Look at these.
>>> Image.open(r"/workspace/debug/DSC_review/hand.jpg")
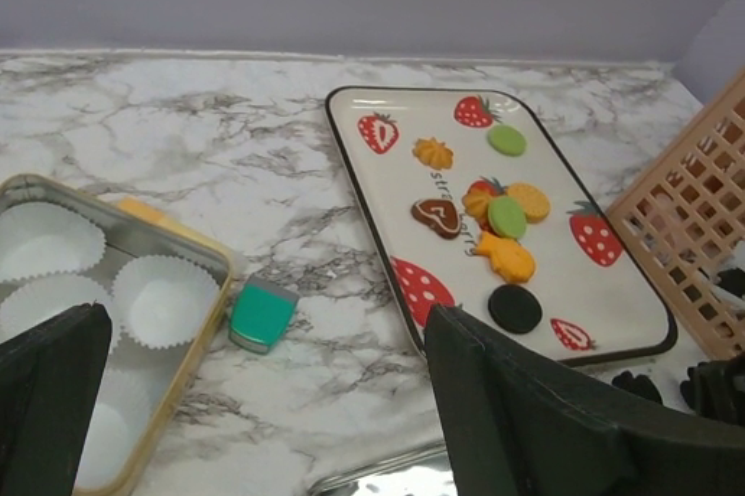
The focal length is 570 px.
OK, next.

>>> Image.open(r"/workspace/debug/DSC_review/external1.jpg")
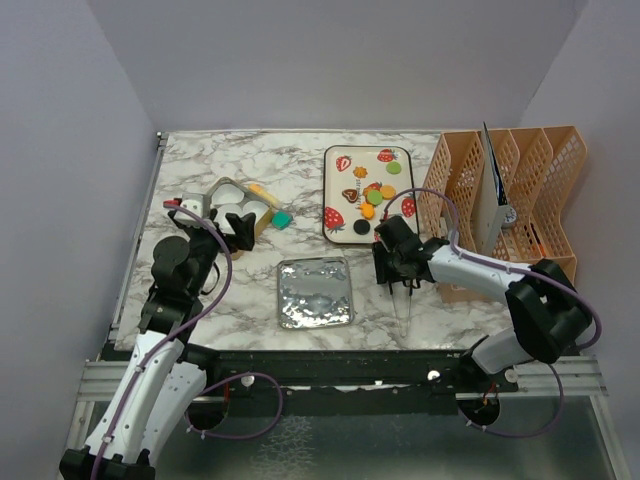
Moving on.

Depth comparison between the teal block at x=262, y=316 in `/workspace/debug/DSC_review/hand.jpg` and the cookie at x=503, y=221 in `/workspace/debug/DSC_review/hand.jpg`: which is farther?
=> The cookie
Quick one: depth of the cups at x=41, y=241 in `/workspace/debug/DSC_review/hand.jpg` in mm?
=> 433 millimeters
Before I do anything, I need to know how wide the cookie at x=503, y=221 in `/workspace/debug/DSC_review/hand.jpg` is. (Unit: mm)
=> 45 millimeters
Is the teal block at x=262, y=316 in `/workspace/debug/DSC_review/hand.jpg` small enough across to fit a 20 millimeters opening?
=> No
